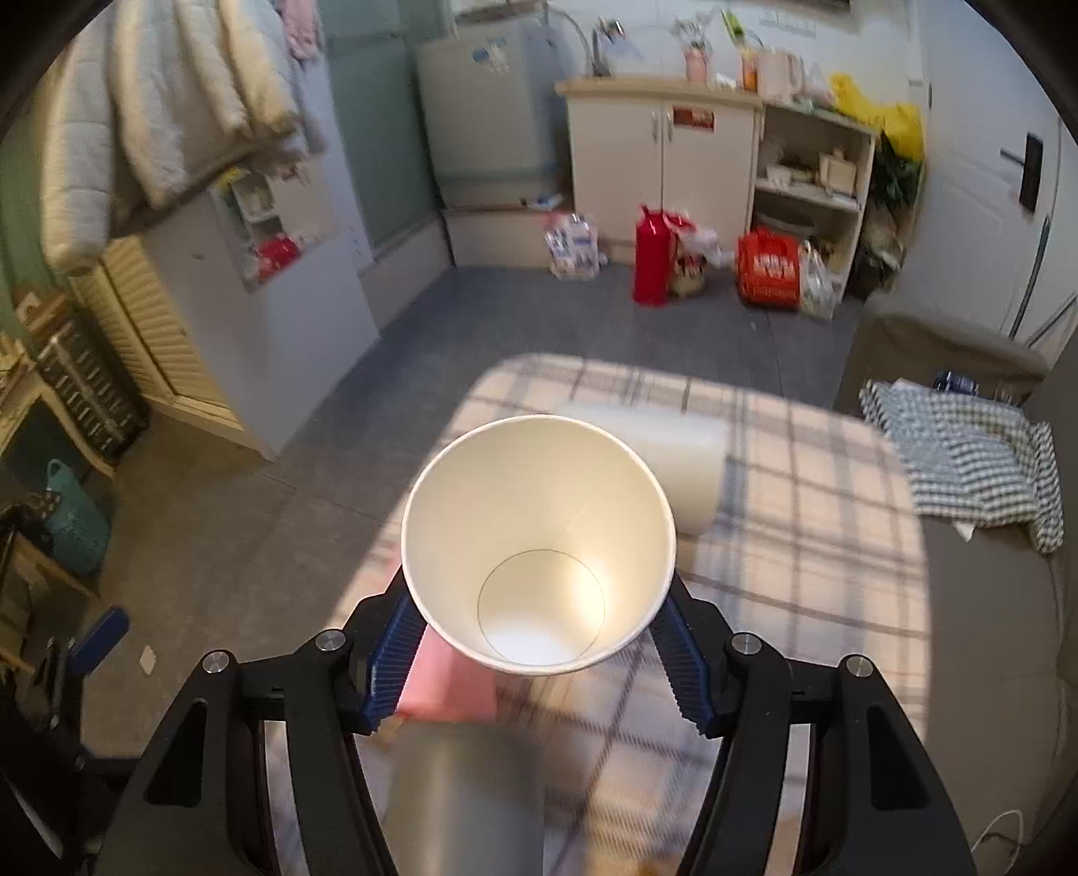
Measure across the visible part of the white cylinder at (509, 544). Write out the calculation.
Actual size ≈ 6.4 cm
Edges: (401, 544), (676, 544)
Size in pixels = 676 - 401 = 275 px
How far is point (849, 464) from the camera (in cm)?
26.5
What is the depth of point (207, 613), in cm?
73.1
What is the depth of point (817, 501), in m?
0.250
